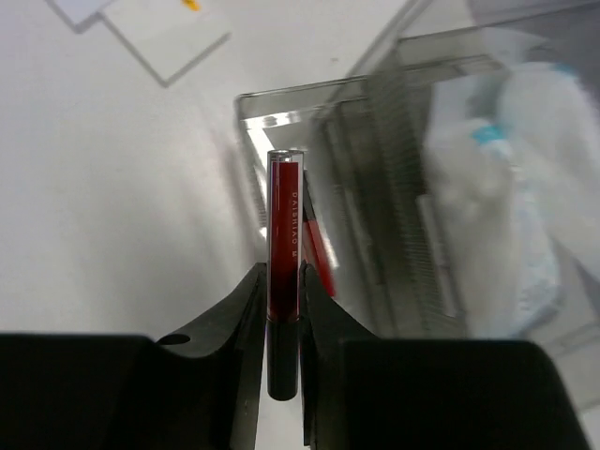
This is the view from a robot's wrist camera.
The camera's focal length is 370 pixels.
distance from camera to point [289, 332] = 132 mm
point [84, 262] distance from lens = 308 mm
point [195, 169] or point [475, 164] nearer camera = Point [475, 164]
